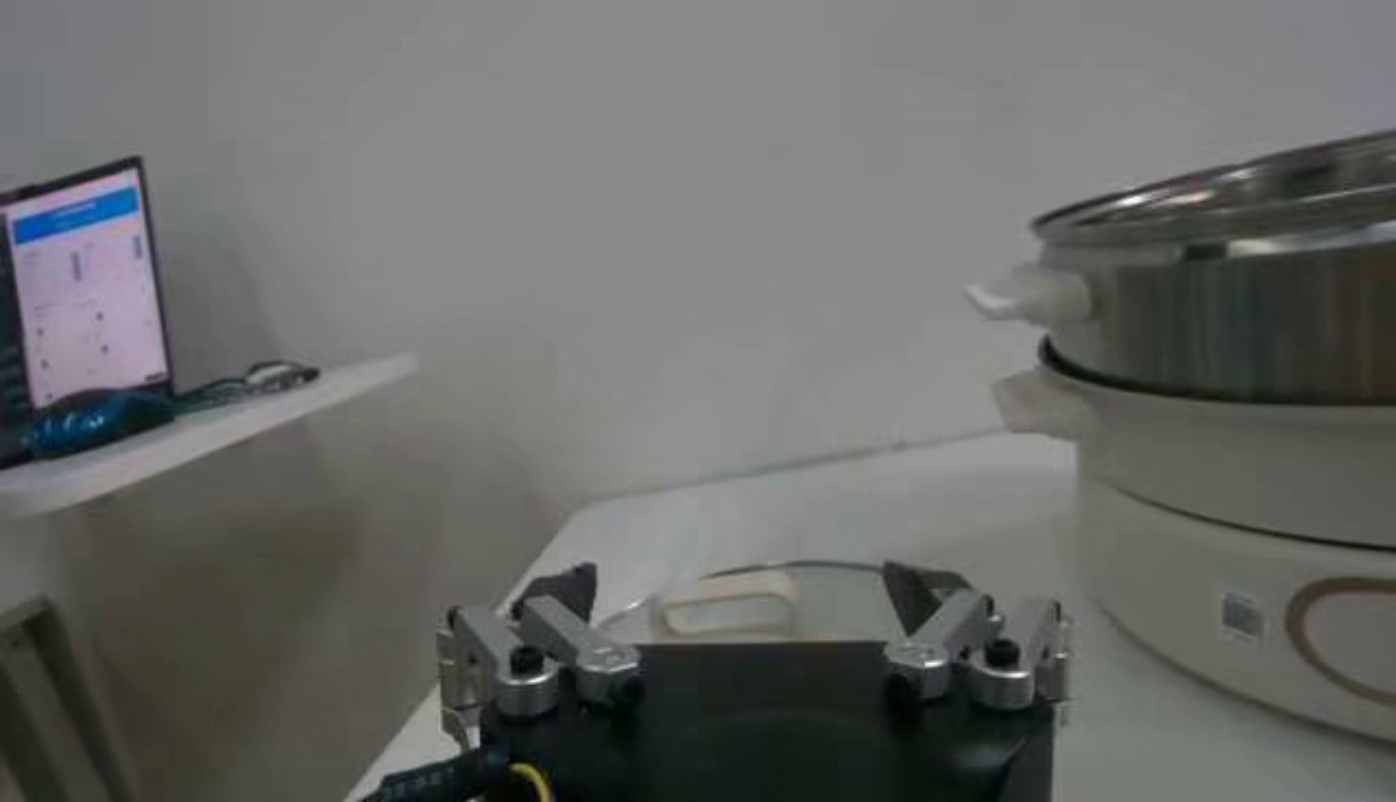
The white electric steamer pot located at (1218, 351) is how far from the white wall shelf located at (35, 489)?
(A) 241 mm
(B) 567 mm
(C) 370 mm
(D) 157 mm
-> (B)
